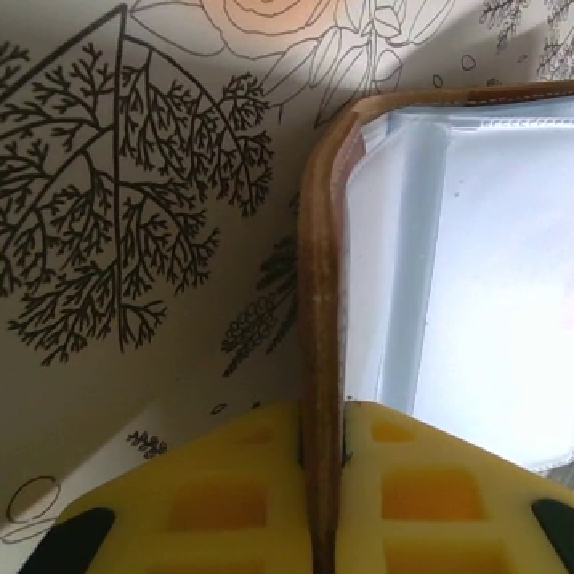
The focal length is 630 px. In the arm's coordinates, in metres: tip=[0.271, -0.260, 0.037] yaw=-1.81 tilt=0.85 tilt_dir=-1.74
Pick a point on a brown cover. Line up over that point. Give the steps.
Brown cover: at (321, 268)
Where the gripper would land: (218, 369)
Offset right in the image ~ -0.002 m
Offset up in the image ~ 0.029 m
Image right, in the arm's axes = (cos(yaw), sin(yaw)) = (cos(-1.81), sin(-1.81)) = (-0.237, -0.972)
Image up, in the arm's axes = (-sin(yaw), cos(yaw)) = (0.972, -0.237)
Move = offset right * image right + offset up * image up = -0.002 * (-0.237, -0.972) + 0.029 * (0.972, -0.237) = (0.029, -0.005) m
Target = tip + move = (0.271, -0.260) + (0.029, -0.005) = (0.300, -0.265) m
Distance to move = sqrt(0.029**2 + (-0.005)**2) = 0.029 m
Lined up to begin with (within 0.02 m)? 0.029 >= 0.02, so no
